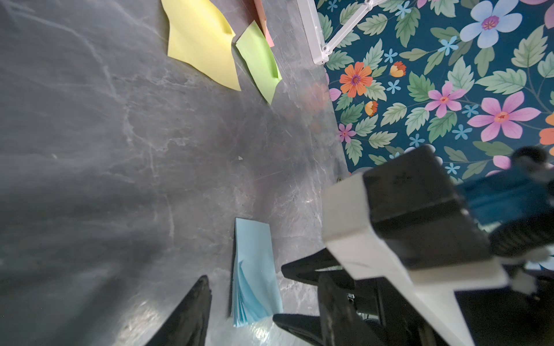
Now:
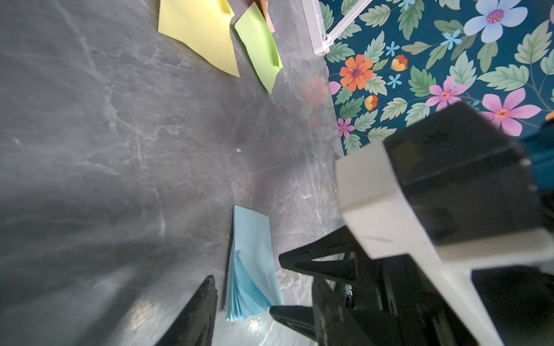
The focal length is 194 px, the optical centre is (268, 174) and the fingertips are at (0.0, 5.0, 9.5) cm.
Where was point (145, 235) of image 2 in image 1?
[157, 235]
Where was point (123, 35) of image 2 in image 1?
[138, 61]
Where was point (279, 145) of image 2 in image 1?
[279, 152]
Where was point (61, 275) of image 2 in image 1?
[88, 269]
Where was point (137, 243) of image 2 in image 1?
[150, 243]
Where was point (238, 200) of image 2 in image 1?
[240, 205]
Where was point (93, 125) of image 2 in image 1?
[114, 140]
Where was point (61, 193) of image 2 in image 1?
[89, 198]
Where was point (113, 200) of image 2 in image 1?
[130, 204]
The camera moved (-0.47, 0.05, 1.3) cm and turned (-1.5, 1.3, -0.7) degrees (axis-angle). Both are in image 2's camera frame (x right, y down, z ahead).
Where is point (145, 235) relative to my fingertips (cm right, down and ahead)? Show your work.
In image 1: (157, 235)
Lens distortion: small
Corrected for the turn = (157, 235) rotated by (1.5, -1.3, 0.7) degrees = (151, 229)
Shift in x = 151 - 145 = 6 px, too small to triangulate
Estimated depth: about 10.3 cm
Right of the camera: about -6.5 cm
Down from the camera: about 3.0 cm
Offset = (right, down, depth) - fingertips = (-6.5, 3.0, 10.3) - (0.0, 5.0, 9.5) = (-6.5, -2.0, 0.8) cm
Would the fingertips close on that exact spot? no
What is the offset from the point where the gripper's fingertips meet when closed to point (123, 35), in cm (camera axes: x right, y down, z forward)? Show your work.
In image 1: (138, 61)
Lens distortion: small, but non-square pixels can throw off triangulation
Estimated depth: about 10.9 cm
Right of the camera: about -8.2 cm
Down from the camera: about -7.3 cm
Offset = (right, down, depth) - fingertips = (-8.2, -7.3, 10.9) - (0.0, 5.0, 9.5) = (-8.2, -12.3, 1.4) cm
Would the fingertips close on that exact spot? no
